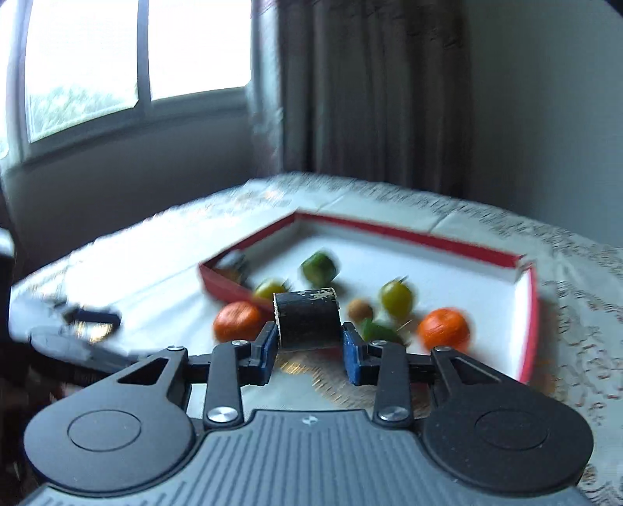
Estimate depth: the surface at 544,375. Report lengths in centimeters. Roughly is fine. About 17 centimeters
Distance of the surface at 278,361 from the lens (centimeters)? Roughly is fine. About 22 centimeters
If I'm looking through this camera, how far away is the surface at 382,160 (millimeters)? About 934 millimeters
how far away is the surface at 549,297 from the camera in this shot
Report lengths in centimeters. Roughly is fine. About 25 centimeters
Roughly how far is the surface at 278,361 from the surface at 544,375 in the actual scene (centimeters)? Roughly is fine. About 23 centimeters
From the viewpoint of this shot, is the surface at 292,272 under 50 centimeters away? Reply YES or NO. YES
